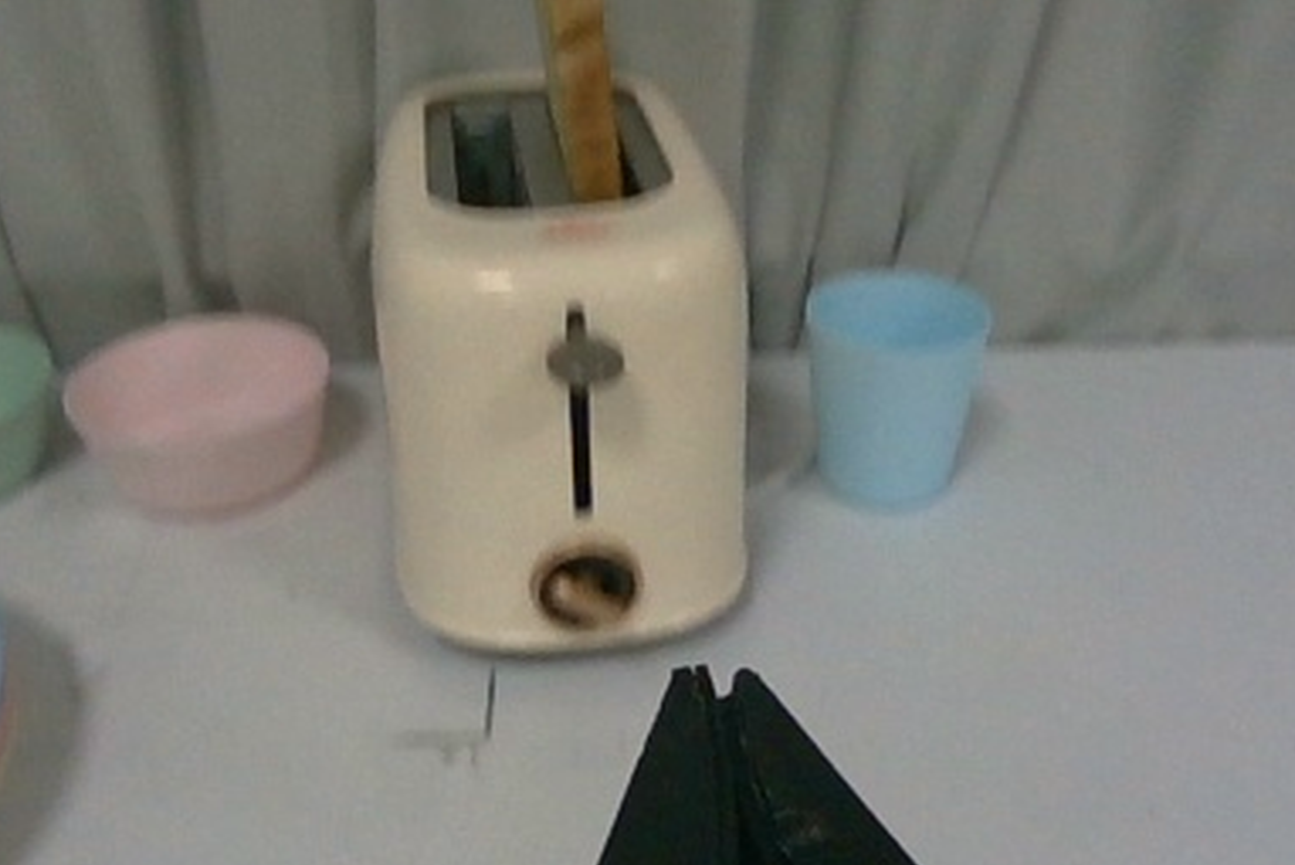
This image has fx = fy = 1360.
[INFO] required jaw opening for the blue cup: 67 millimeters
[INFO] the blue cup length estimate: 105 millimeters
[INFO] the blue cup depth estimate: 558 millimeters
